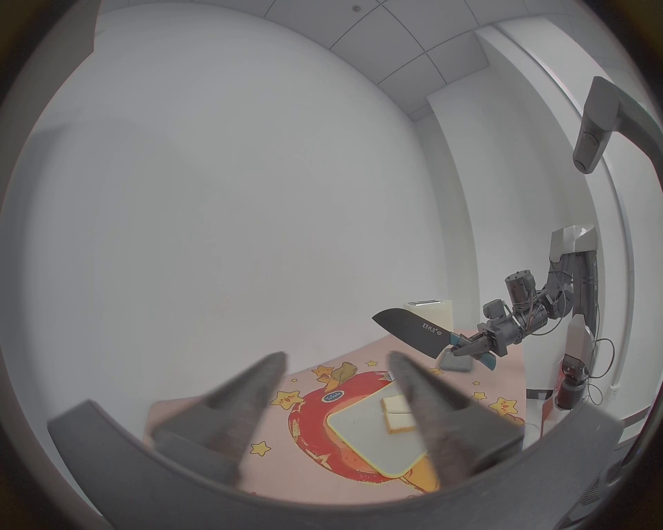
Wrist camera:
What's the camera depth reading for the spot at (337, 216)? 74 centimetres
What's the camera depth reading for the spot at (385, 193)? 101 centimetres
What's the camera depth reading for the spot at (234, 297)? 46 centimetres
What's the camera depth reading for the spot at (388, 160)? 112 centimetres
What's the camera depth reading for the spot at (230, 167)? 48 centimetres
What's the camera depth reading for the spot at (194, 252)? 40 centimetres
